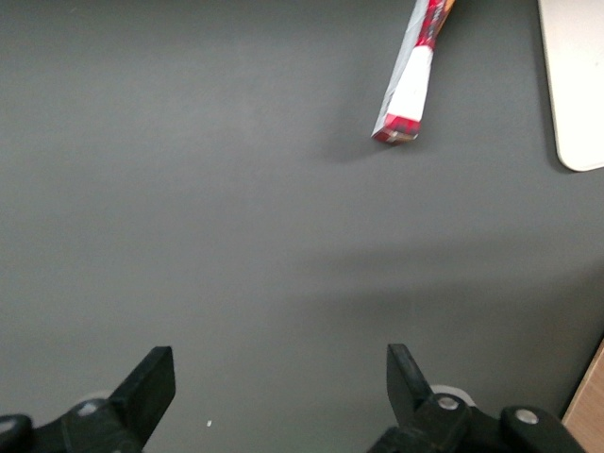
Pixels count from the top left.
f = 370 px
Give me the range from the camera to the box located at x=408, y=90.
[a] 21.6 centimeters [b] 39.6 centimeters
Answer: b
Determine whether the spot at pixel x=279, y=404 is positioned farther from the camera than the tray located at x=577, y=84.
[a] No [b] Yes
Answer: b
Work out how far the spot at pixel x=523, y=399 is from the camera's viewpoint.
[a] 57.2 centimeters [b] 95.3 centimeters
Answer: a
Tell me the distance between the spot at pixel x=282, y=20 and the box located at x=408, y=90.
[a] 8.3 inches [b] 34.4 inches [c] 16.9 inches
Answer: a
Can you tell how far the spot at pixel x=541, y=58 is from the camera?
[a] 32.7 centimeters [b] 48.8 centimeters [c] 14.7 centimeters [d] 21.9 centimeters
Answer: b
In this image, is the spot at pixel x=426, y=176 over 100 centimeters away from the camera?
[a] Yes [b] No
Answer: b
